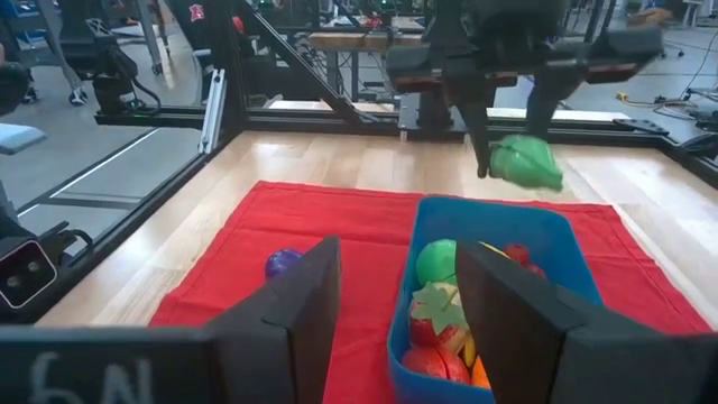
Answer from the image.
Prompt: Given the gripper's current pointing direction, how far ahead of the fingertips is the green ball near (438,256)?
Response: 0.165 m

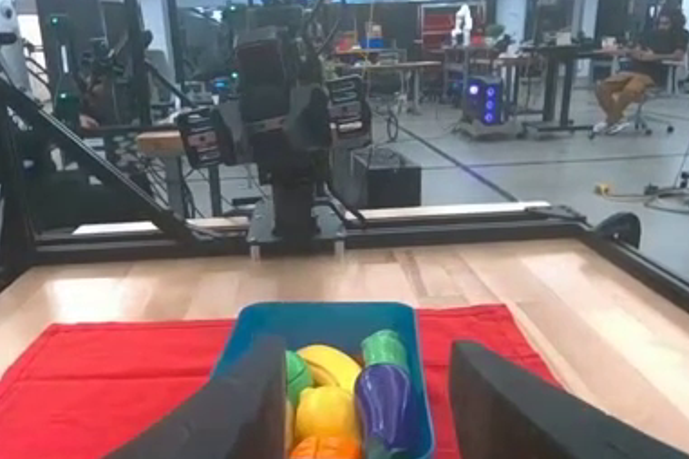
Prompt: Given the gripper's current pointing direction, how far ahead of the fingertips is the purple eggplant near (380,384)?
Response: 0.198 m

